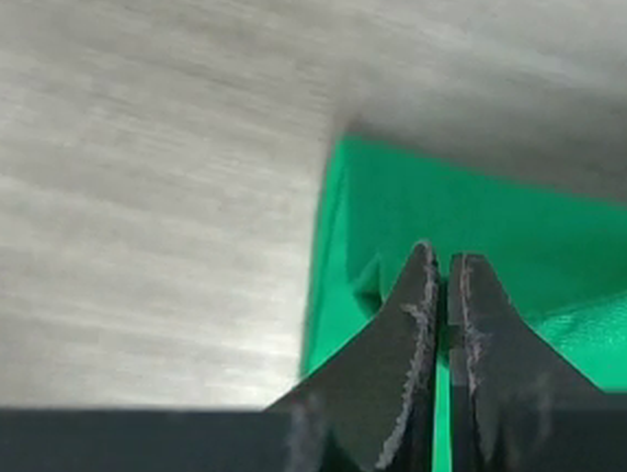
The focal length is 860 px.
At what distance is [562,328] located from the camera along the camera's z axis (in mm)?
238

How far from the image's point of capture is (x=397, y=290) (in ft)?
0.398

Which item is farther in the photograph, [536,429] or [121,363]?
[121,363]

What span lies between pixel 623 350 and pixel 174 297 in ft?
0.422

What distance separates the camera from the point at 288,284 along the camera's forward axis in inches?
9.51

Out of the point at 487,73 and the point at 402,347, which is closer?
the point at 402,347

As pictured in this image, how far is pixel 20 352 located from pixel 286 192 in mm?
79

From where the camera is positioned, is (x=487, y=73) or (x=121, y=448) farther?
(x=487, y=73)

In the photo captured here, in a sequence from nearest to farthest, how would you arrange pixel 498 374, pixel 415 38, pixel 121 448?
pixel 121 448, pixel 498 374, pixel 415 38

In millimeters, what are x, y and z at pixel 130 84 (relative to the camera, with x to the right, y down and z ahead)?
(-45, -38, 225)

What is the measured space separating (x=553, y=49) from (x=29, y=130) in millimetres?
138

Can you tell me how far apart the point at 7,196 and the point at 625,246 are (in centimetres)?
16.7

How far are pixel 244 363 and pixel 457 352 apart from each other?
155 mm

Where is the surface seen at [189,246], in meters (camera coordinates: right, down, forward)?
(-0.031, 0.002, 0.237)

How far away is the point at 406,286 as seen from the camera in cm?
12.3

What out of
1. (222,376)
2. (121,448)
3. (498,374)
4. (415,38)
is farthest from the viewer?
(222,376)

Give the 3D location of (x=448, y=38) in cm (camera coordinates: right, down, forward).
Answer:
(3.6, -5.3, 22.7)

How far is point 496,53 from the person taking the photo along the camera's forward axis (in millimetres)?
229

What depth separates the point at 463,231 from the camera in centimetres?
23.6

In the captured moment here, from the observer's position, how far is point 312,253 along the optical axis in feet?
0.787

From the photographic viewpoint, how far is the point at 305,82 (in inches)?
8.95

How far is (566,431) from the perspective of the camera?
0.033 metres

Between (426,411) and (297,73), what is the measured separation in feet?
0.519
